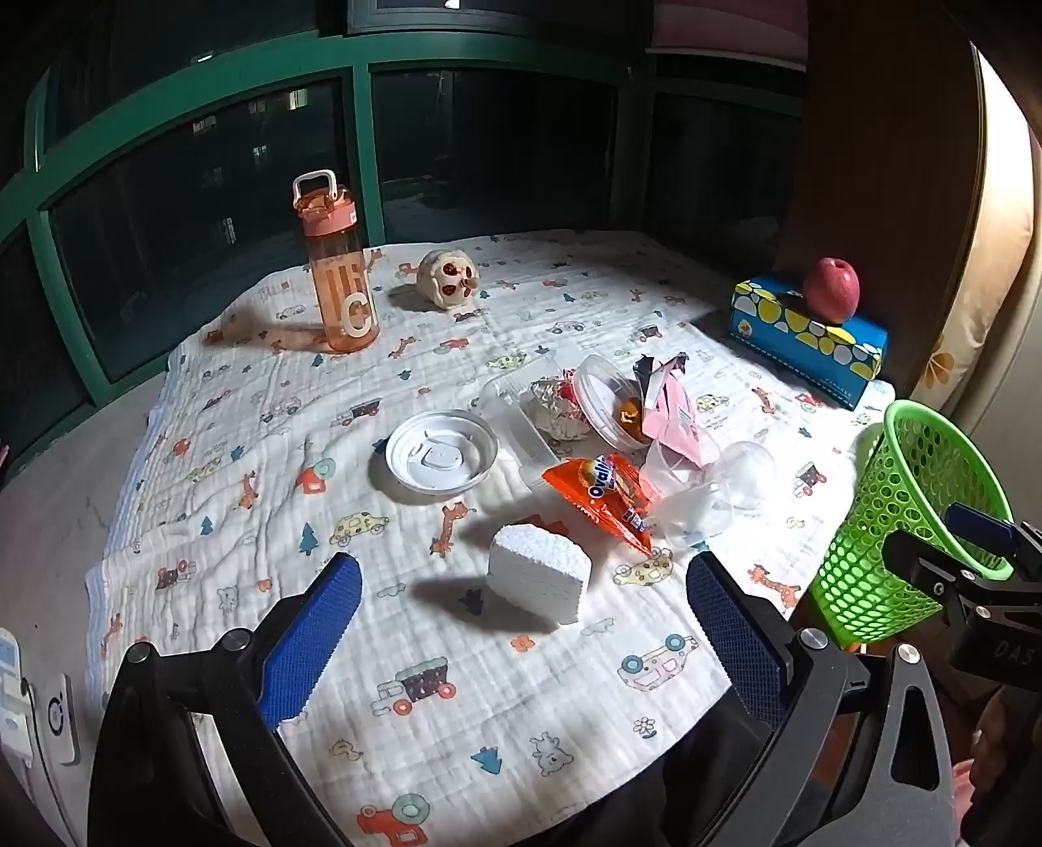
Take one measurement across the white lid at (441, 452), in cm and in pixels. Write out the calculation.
Actual size ≈ 9.7 cm
Edge pixels: (385, 458), (497, 448)
Size in the image = √((497 - 385)² + (458 - 448)²) = 112 px
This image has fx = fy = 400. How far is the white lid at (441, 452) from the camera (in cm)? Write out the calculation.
Distance from the camera = focal length × actual size / size in the image = 400 × 9.7 / 112 = 34.6 cm
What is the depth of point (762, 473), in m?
0.318
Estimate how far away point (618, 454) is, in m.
0.326
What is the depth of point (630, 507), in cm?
24.6
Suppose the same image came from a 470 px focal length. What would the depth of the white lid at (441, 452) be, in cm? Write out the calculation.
Distance from the camera = focal length × actual size / size in the image = 470 × 9.7 / 112 = 40.7 cm
